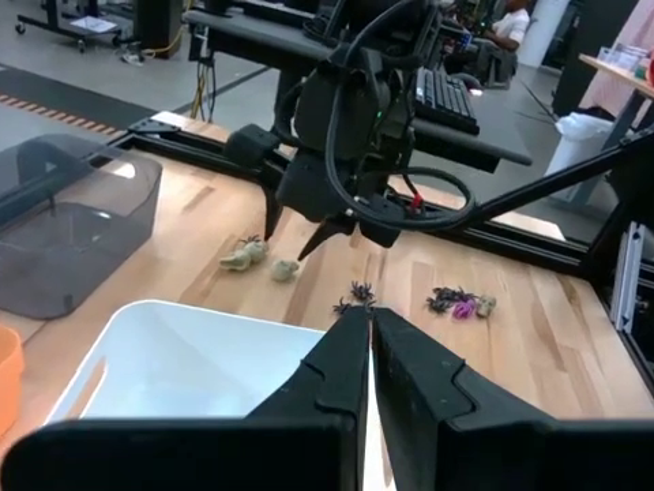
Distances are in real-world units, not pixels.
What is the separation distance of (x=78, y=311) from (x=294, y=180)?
22.8 centimetres

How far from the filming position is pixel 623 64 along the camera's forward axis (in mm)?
2617

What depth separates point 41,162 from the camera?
50.1 cm

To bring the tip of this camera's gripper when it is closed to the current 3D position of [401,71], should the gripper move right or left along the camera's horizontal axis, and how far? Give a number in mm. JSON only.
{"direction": "right", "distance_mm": 49}

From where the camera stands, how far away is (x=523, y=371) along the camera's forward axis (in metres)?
0.457

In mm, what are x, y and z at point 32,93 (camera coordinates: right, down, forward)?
(-1937, -997, 2891)

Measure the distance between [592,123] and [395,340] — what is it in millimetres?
3600

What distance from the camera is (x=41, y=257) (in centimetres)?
33.6

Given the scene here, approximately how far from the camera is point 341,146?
0.333m

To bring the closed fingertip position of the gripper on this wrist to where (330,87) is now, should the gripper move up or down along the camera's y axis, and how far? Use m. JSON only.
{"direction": "up", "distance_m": 0.134}

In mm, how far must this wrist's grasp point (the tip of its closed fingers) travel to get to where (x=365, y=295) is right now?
399

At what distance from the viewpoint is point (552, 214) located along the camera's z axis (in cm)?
301.3

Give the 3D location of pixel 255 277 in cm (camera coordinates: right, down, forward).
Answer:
(-7.9, 3.5, 48.8)

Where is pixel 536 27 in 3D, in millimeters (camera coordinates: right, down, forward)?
(2051, -2134, 4299)

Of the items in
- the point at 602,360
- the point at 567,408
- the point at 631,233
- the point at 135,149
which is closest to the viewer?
the point at 567,408

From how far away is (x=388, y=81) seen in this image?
0.351 meters

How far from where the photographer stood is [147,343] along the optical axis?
0.321m

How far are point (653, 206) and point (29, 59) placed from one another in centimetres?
414.9

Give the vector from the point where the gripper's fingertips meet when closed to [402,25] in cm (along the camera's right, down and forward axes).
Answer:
(5.0, -19.8, 24.7)

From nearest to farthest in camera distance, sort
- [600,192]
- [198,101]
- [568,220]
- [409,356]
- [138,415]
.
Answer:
[409,356] < [138,415] < [198,101] < [568,220] < [600,192]

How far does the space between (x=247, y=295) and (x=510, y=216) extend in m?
0.533

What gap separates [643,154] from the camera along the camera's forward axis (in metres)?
0.550

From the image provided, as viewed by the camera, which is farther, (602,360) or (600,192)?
(600,192)

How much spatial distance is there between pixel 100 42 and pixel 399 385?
15.680ft

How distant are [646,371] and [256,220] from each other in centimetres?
50.3

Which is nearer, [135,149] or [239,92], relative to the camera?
[135,149]

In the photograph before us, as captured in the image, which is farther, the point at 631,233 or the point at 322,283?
the point at 631,233
